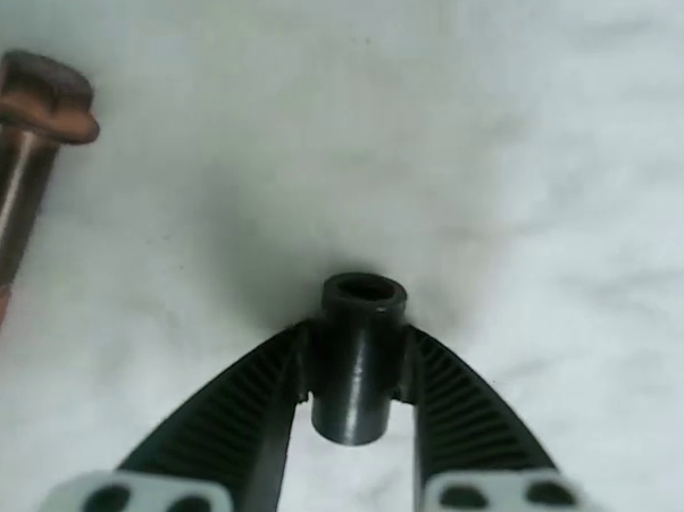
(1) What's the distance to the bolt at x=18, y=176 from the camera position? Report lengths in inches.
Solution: 4.2 inches or so.
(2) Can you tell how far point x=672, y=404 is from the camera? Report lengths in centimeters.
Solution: The depth is 14.3 centimeters.
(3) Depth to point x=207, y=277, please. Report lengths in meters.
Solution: That's 0.127 meters.
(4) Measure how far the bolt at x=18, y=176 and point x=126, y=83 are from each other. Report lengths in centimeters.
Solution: Straight line: 2.9 centimeters.
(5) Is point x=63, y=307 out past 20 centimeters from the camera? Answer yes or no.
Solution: No
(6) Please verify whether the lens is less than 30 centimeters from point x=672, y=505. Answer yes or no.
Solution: Yes
